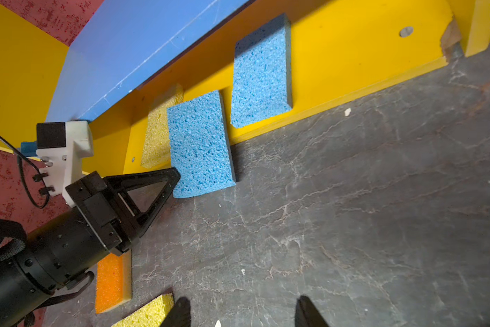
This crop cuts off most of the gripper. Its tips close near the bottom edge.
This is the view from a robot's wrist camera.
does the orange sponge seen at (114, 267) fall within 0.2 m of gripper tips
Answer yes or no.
No

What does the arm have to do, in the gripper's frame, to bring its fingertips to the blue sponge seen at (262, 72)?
0.026 m to the right; 0.068 m up; 0.231 m forward

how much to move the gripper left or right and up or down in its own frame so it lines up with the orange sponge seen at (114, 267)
0.194 m to the left; 0.189 m down

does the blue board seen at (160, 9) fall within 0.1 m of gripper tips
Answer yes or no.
No

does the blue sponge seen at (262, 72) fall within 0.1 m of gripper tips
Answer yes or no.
No

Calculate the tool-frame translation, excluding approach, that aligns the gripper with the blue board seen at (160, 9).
0.066 m to the left; 0.117 m up

